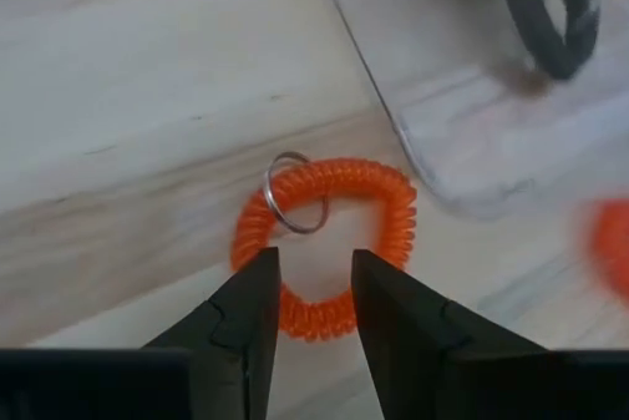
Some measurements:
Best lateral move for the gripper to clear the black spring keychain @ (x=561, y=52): left.
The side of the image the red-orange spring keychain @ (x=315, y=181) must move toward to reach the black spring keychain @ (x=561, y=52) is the right.
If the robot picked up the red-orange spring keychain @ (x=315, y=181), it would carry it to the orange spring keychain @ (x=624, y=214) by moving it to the right in the frame.
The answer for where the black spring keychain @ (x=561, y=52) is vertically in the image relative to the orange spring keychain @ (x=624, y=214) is up.
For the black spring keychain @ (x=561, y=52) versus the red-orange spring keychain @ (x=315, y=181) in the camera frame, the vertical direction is up.
